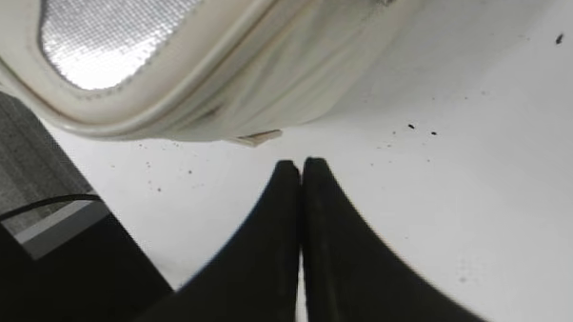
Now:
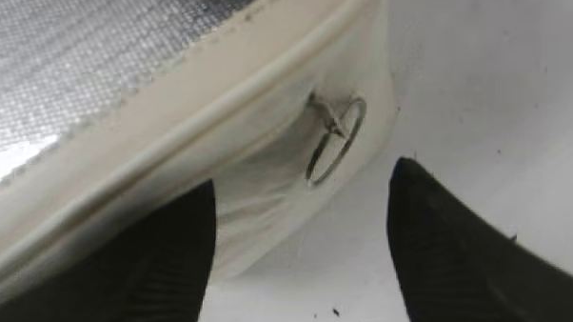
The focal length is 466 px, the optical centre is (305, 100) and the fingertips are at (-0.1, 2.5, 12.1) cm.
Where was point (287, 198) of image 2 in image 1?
[366, 27]
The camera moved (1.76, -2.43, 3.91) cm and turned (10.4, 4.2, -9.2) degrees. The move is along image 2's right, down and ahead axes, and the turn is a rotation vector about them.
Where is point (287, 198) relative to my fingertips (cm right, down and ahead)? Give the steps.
In image 1: (366, 27)
Lens distortion: small
Corrected for the turn = (366, 27) rotated by (-10.4, -4.2, 9.2) degrees = (335, 120)
Disparity in y = 120 - 198 = -78 px
Pixels from centre = 120 - 100 = 20 px
Depth = (focal length * move down - pixels from centre * move ahead) / disparity = (466 * (-2.43) - 20 * 3.91) / (-78) = (-1132.38 - 78.2) / (-78) = -1210.58 / (-78) = 15.5 cm
Right of the camera = (x - centre x) * depth / focal length = (287 - 305) * 15.5 / 466 = -0.6 cm
Down from the camera = (y - centre y) * depth / focal length = (198 - 100) * 15.5 / 466 = 3.3 cm
Offset = (right, down, depth) - fingertips = (-0.6, 3.3, 15.5) - (-0.1, 2.5, 12.1) = (-0.5, 0.8, 3.4) cm
Between the fingers? no
